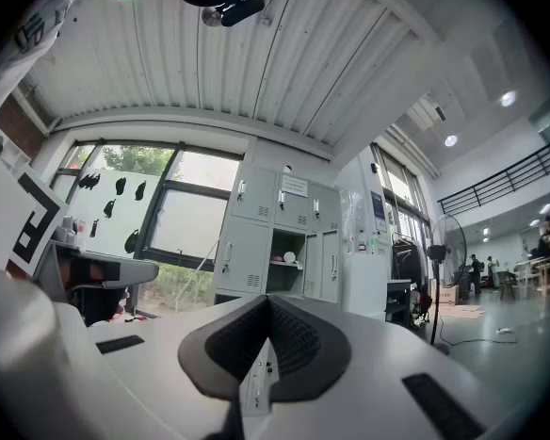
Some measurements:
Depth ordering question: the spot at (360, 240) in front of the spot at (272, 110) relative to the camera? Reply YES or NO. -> YES
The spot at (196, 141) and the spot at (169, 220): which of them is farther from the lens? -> the spot at (196, 141)
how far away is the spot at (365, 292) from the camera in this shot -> 3.1 feet
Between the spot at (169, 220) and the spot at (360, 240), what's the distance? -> 6.4 feet
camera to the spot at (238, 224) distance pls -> 2.8 feet
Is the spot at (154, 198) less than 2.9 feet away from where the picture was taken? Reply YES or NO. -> NO
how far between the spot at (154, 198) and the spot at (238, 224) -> 4.1 feet
